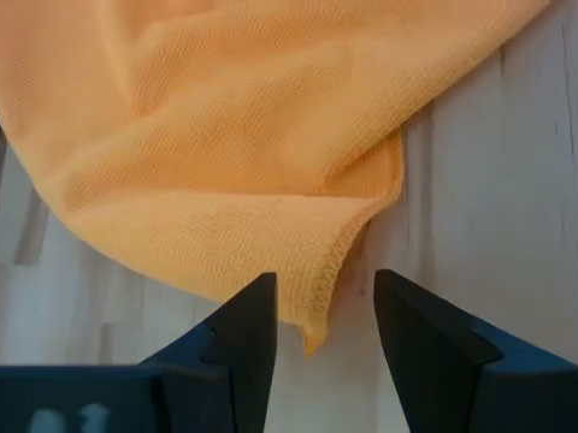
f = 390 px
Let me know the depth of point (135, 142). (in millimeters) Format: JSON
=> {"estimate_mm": 177}
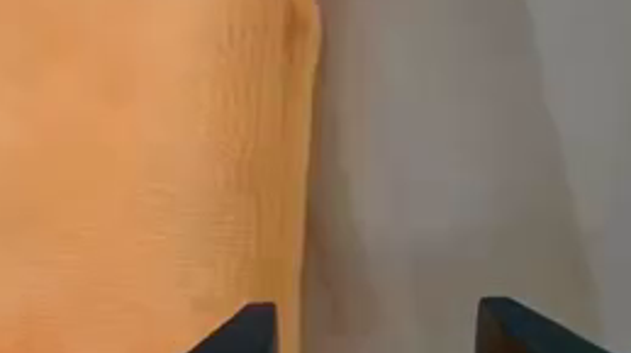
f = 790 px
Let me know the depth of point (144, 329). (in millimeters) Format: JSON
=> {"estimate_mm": 155}
